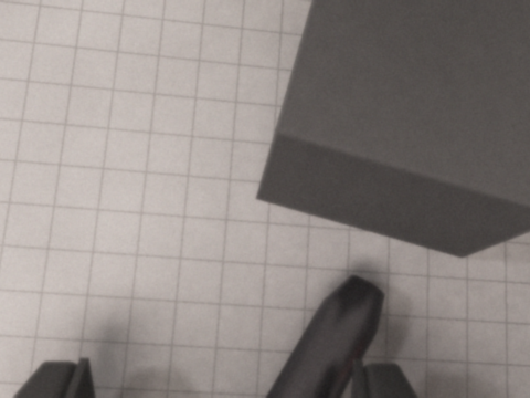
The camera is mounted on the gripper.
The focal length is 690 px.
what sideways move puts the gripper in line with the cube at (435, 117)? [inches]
1.3 in to the right
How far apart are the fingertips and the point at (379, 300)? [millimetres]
33 mm
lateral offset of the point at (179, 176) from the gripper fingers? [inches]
0.4 in to the left
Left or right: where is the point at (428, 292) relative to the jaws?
right
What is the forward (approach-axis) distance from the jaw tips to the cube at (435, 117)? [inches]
0.3 in
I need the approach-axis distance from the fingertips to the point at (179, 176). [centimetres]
3.7 cm
